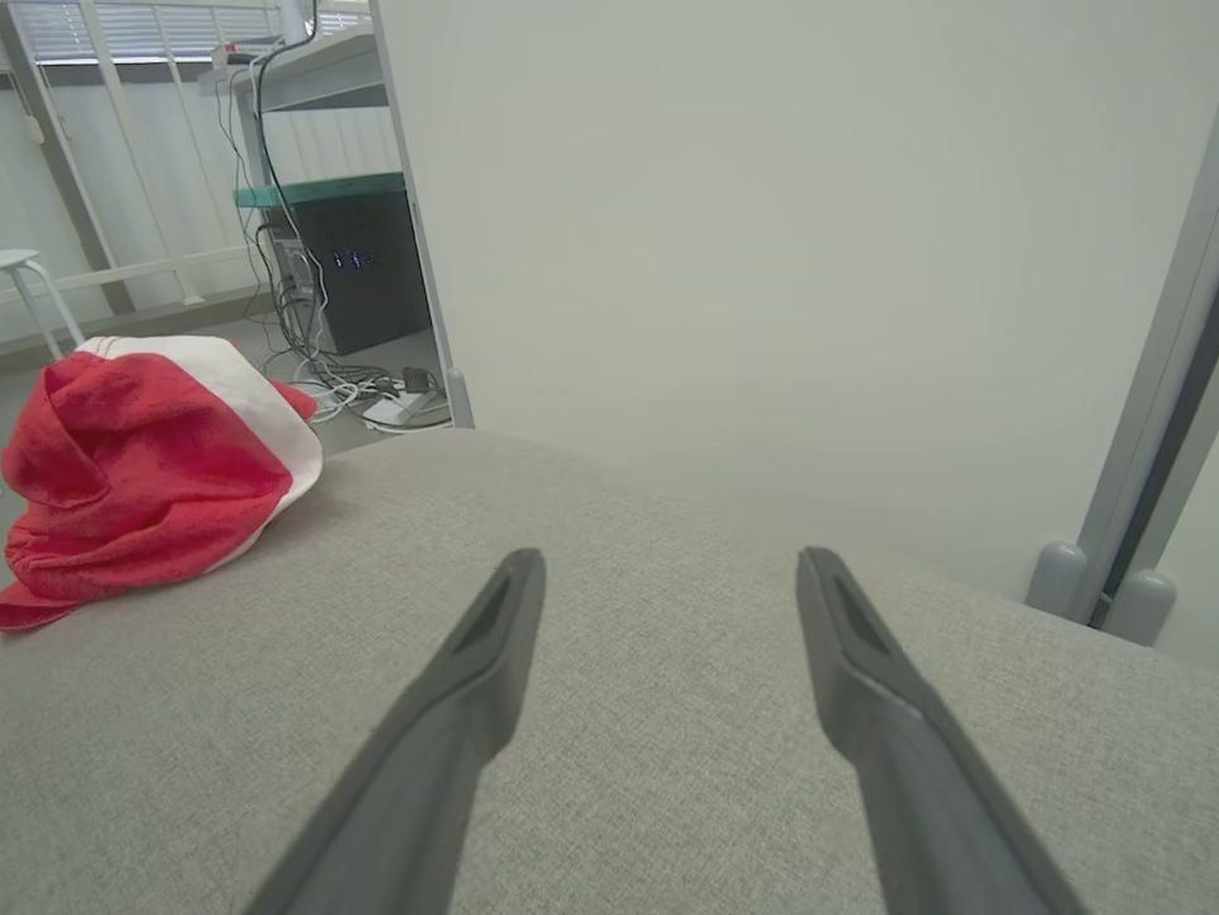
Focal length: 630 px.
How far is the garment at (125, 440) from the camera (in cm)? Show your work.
True size ~ 14.9 cm
Opposite edges: (93, 338), (170, 584)
Size in the image = sqrt((170 - 93)**2 + (584 - 338)**2) = 258 px
Depth = focal length * true size / size in the image = 630 * 14.9 / 258 = 36.4 cm
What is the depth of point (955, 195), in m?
0.529
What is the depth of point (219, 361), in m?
0.361
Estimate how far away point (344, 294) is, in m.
1.918
